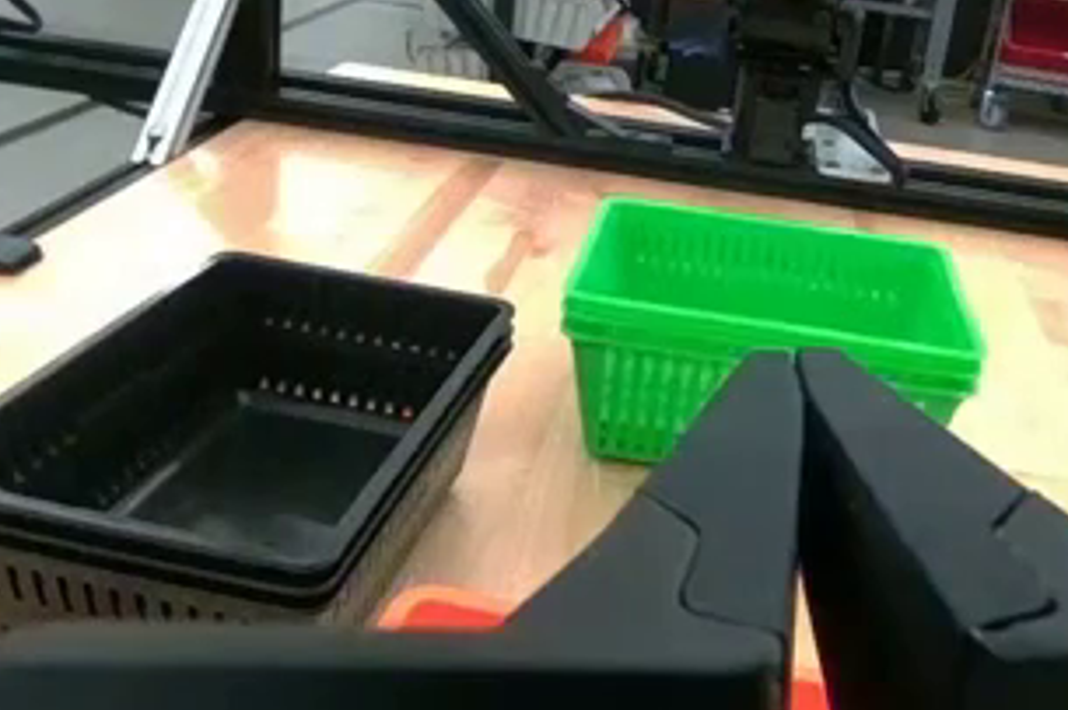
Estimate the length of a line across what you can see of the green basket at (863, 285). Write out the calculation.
Physical span: about 15.2 cm
Opposite edges: (565, 330), (978, 330)
Span in the image = 978 - 565 = 413 px
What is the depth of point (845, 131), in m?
0.782
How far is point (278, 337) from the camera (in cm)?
40.3
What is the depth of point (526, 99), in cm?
74.7
